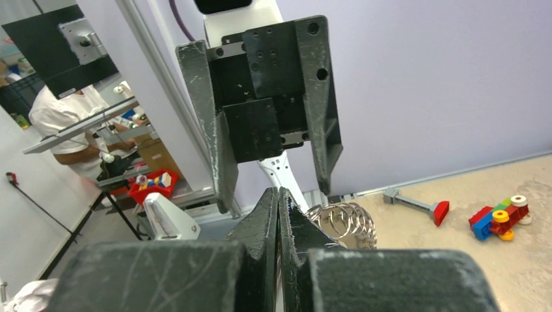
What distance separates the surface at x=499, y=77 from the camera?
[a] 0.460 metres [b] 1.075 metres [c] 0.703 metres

c

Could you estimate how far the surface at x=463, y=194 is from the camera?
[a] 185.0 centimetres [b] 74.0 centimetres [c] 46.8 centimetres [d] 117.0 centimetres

b

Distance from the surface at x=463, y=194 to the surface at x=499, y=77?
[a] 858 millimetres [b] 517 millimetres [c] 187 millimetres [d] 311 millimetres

d

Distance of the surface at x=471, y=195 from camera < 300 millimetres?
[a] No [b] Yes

a

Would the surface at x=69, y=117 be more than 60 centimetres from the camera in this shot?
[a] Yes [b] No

a

